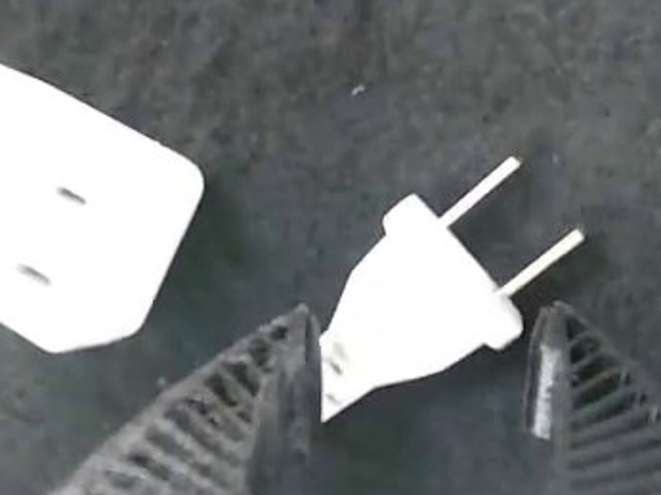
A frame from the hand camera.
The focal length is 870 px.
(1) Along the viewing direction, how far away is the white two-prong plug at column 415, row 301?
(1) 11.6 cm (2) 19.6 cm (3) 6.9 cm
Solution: 1
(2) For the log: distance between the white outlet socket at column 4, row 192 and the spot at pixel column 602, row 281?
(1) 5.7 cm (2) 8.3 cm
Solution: 2
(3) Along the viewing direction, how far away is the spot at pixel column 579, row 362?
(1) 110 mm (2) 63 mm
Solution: 1
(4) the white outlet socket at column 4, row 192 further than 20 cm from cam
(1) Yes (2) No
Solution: 2
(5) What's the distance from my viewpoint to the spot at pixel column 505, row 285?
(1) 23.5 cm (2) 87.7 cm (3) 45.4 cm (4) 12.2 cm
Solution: 4
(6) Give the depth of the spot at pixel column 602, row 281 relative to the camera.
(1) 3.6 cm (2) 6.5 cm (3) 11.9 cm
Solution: 3
